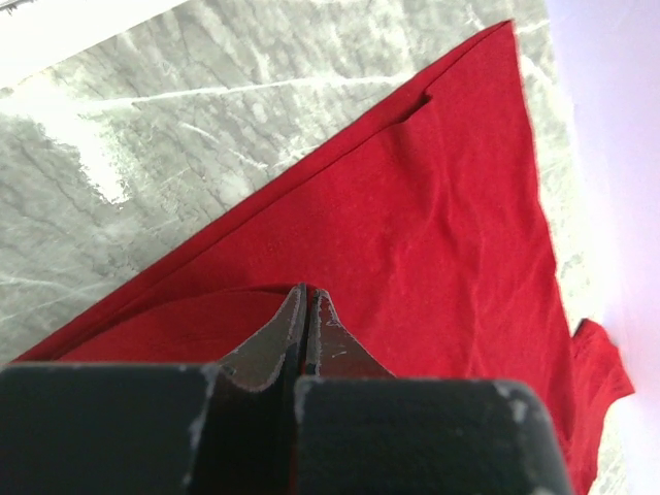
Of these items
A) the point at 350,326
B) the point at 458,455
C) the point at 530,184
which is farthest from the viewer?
the point at 530,184

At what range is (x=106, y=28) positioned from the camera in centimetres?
15.8

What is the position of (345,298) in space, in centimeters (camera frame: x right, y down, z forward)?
(1.1, 3.0, 24.8)

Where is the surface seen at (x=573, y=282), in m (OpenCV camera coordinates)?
(0.265, 0.034, 0.432)

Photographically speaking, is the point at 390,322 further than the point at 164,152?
Yes

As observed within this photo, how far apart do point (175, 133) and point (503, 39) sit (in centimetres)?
25.0

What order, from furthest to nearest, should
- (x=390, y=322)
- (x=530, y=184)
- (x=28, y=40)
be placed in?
(x=530, y=184) → (x=390, y=322) → (x=28, y=40)

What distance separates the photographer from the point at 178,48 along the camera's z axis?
0.17 meters

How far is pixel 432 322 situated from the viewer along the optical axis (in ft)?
0.99

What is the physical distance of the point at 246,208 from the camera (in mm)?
204

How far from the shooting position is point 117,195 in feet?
0.56

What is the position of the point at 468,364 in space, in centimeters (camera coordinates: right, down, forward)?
(11.5, 9.4, 33.1)

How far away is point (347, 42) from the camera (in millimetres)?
222

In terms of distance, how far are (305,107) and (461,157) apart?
130 millimetres

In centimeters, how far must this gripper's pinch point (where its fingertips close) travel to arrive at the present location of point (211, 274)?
6.9

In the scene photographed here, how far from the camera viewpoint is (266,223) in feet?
0.69

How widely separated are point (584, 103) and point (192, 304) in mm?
369

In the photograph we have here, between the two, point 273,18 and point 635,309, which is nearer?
point 273,18

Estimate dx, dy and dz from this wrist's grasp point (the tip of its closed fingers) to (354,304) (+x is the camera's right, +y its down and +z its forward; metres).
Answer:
(0.022, 0.016, 0.104)

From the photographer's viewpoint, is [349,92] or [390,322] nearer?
[349,92]

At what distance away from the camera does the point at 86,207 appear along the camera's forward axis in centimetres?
16.4

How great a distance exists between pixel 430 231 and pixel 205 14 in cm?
18.7

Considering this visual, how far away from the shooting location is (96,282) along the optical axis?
0.17m

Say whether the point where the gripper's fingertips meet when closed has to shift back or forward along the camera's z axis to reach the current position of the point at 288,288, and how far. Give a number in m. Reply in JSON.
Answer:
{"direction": "forward", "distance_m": 0.070}

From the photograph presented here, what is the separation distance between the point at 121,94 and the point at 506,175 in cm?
27.9

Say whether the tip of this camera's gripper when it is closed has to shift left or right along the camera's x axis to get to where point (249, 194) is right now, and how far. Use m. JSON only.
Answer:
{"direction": "left", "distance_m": 0.034}

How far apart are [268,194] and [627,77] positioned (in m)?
0.31
